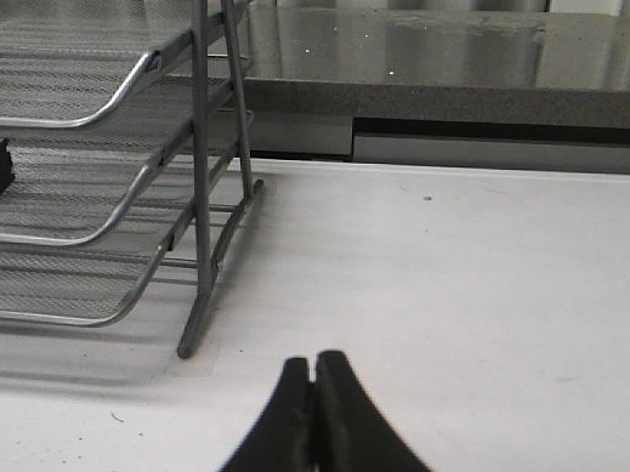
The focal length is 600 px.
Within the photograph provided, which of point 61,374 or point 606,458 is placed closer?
point 606,458

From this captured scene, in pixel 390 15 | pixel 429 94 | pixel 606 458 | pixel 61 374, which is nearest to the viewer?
pixel 606 458

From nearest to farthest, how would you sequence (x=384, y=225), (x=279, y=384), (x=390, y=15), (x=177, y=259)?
(x=279, y=384) → (x=177, y=259) → (x=384, y=225) → (x=390, y=15)

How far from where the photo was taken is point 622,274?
0.496m

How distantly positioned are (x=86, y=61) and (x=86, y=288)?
0.546 feet

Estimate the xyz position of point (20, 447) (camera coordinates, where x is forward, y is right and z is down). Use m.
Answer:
(0.327, -0.161, 0.115)

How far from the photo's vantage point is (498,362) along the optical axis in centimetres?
39.6

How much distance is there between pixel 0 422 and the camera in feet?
1.120

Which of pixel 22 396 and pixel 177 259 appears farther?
pixel 177 259

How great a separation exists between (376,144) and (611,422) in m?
0.412

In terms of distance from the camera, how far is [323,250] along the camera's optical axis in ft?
1.707

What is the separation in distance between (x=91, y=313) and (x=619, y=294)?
0.387 meters

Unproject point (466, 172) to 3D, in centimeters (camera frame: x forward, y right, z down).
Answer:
(67.5, 17.1, -7.1)

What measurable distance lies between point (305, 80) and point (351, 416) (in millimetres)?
606

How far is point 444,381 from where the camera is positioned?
379 mm

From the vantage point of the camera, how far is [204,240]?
1.400ft

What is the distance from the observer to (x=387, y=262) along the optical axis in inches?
19.85

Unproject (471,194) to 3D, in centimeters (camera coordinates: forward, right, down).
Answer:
(62.4, 16.3, -4.3)

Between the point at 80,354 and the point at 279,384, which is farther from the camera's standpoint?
the point at 80,354

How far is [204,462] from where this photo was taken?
1.051 feet

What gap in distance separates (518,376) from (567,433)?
4.8cm

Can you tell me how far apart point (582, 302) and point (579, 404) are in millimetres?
117

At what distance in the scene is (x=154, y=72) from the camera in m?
0.333
